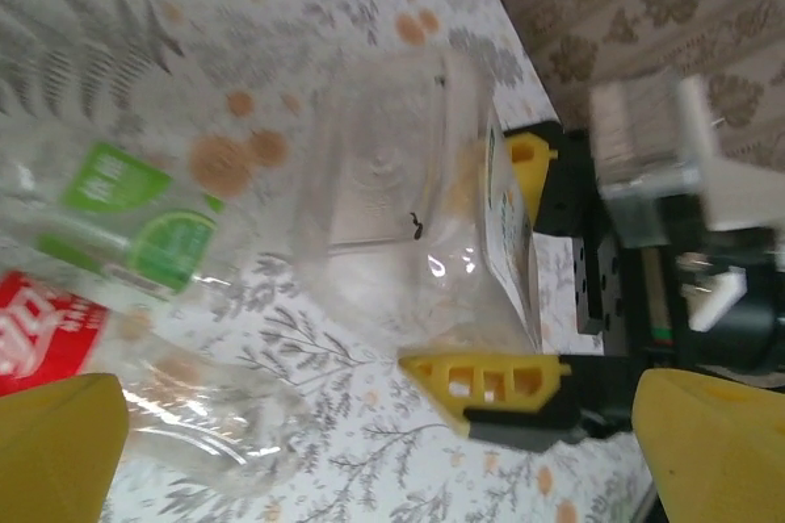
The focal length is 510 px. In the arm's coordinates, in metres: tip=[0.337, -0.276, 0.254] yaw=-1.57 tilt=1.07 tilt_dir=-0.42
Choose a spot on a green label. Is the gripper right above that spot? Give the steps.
Green label: pixel (133, 227)
Spot straight below the gripper: (114, 445)
Error right in the image ≈ -0.022 m (measured parallel to the ground, though from here the point appears right of the landing spot)
Error up in the image ≈ 0.096 m
Image right, in the arm's axes = (cos(yaw), sin(yaw)) = (cos(-1.57), sin(-1.57)) = (0.001, -1.000)
Image up, in the arm's axes = (-sin(yaw), cos(yaw)) = (1.000, 0.001)
Move = error right · image right + error up · image up = -0.022 · (0.001, -1.000) + 0.096 · (1.000, 0.001) = (0.096, 0.022) m
Goal = tip + move = (0.337, -0.276) + (0.096, 0.022) = (0.433, -0.254) m
Distance to move = √(0.096² + 0.022²) = 0.098 m
Lined up (within 0.02 m)? 0.098 ≥ 0.02, so no
